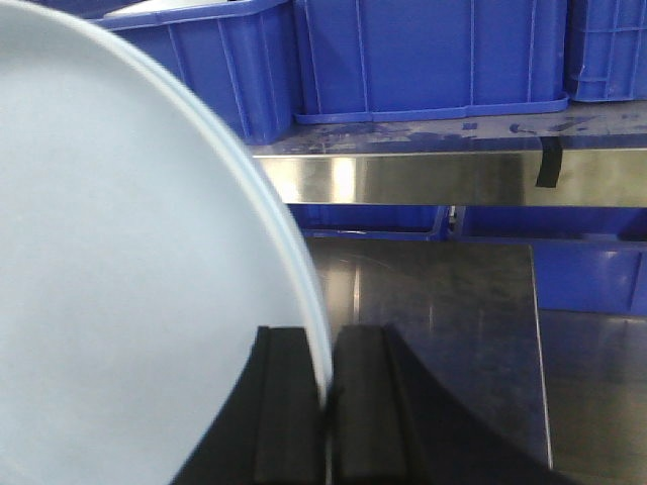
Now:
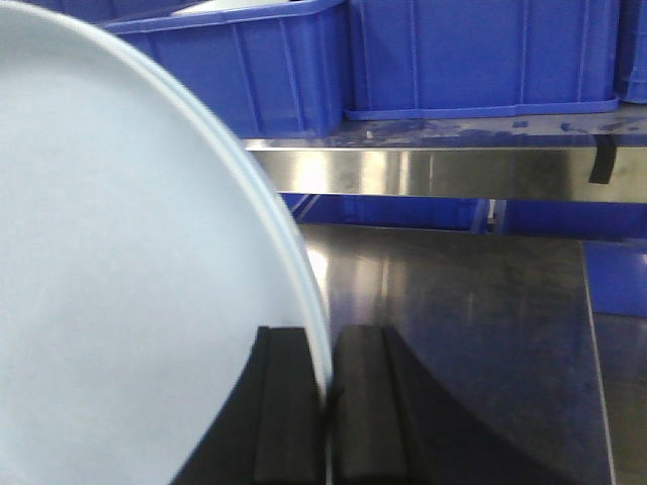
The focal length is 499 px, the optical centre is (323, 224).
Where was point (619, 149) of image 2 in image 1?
[564, 151]
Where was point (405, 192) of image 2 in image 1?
[356, 200]
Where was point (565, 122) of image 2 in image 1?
[515, 123]
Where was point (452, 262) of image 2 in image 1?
[401, 272]
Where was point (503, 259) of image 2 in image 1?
[453, 267]
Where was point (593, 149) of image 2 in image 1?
[540, 152]
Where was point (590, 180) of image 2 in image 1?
[538, 184]
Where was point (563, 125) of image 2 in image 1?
[513, 127]
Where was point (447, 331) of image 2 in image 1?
hidden
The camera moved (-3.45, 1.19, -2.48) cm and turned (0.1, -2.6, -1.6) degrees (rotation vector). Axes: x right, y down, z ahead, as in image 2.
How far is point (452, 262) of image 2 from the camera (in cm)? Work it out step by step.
Match in image 1: (401, 272)
Lens distortion: small
With the camera's turn undone = (401, 272) rotated by (-0.1, 2.6, 1.6) degrees = (423, 276)
Disparity in x = 423 − 452 = -29 px
Pixels from centre = 423 − 323 = 100 px
Depth = (focal length × move right − pixels from centre × move ahead) ÷ disparity = (499 × (-3.45) − 100 × (-2.48)) ÷ (-29) = (-1721.55 − (-248)) ÷ (-29) = -1473.55 ÷ (-29) = 50.8 cm
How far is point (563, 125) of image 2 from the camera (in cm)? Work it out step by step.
Match in image 1: (513, 127)
Lens distortion: small
With the camera's turn undone = (513, 127) rotated by (-0.1, 2.6, 1.6) degrees = (542, 132)
Disparity in x = 542 − 563 = -21 px
Pixels from centre = 542 − 323 = 219 px
Depth = (focal length × move right − pixels from centre × move ahead) ÷ disparity = (499 × (-3.45) − 219 × (-2.48)) ÷ (-21) = (-1721.55 − (-543.12)) ÷ (-21) = -1178.43 ÷ (-21) = 56.1 cm
